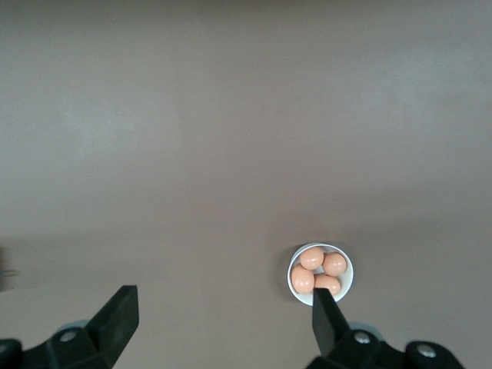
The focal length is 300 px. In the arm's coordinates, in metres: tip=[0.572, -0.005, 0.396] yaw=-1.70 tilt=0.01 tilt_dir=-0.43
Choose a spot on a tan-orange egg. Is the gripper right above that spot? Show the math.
Tan-orange egg: pixel (311, 257)
Spot straight below the gripper: (239, 195)
Offset right in the image: about 0.128 m
Offset up in the image: about -0.106 m
Image right, in the arm's axes = (cos(yaw), sin(yaw)) = (cos(-1.70), sin(-1.70)) = (-0.129, -0.992)
Image up, in the arm's axes = (-sin(yaw), cos(yaw)) = (0.992, -0.129)
Move = offset right * image right + offset up * image up = 0.128 * (-0.129, -0.992) + (-0.106) * (0.992, -0.129) = (-0.122, -0.113) m
Goal = tip + move = (0.572, -0.005) + (-0.122, -0.113) = (0.450, -0.118) m
Length of the move = sqrt((-0.122)^2 + (-0.113)^2) = 0.166 m
Lined up (within 0.02 m)? 0.166 >= 0.02, so no
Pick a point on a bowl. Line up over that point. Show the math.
Bowl: pixel (346, 278)
Spot straight below the gripper: (239, 195)
Offset right in the image: about 0.196 m
Offset up in the image: about -0.152 m
Image right, in the arm's axes = (cos(yaw), sin(yaw)) = (cos(-1.70), sin(-1.70)) = (-0.129, -0.992)
Image up, in the arm's axes = (-sin(yaw), cos(yaw)) = (0.992, -0.129)
Move = offset right * image right + offset up * image up = 0.196 * (-0.129, -0.992) + (-0.152) * (0.992, -0.129) = (-0.176, -0.175) m
Goal = tip + move = (0.572, -0.005) + (-0.176, -0.175) = (0.396, -0.180) m
Length of the move = sqrt((-0.176)^2 + (-0.175)^2) = 0.248 m
Lined up already (within 0.02 m)? 0.248 >= 0.02, so no
